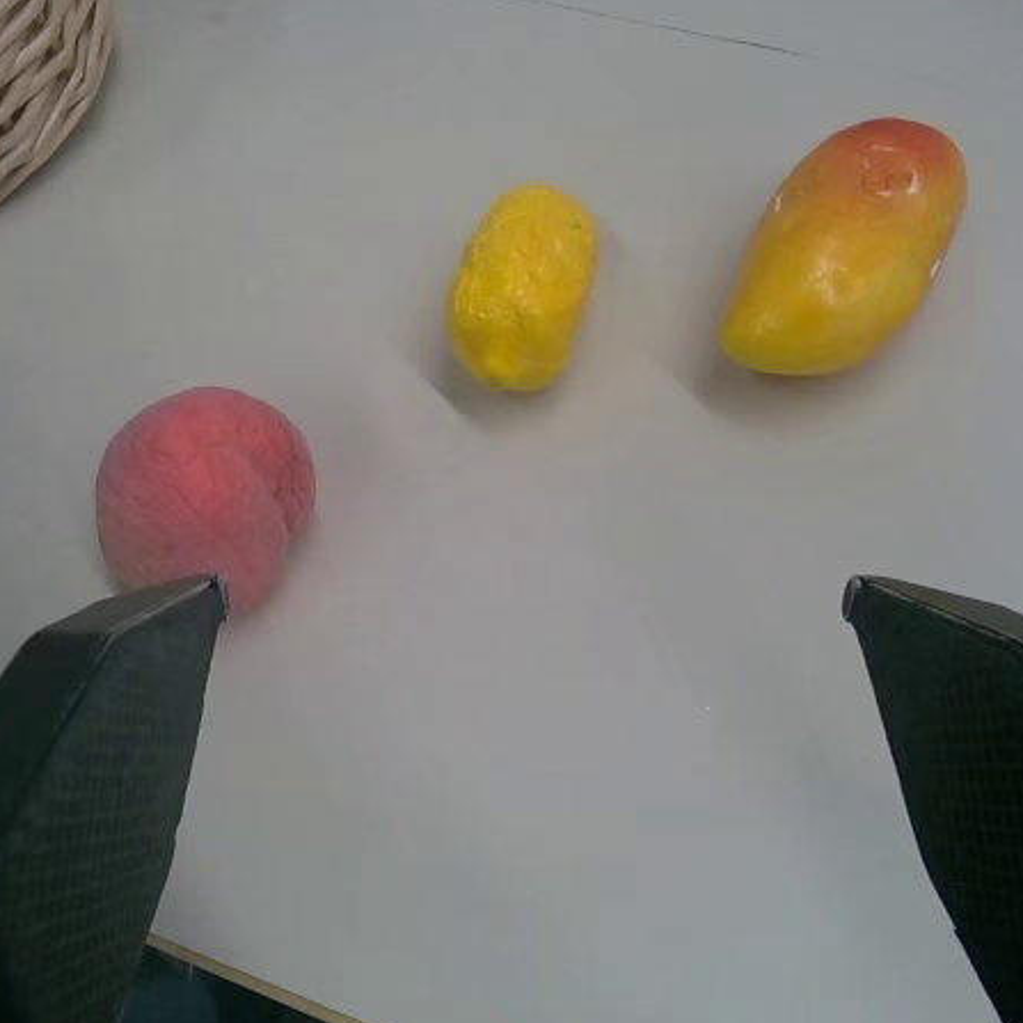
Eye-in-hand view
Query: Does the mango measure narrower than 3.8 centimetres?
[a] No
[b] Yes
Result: a
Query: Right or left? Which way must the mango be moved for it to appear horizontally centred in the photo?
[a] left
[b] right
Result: a
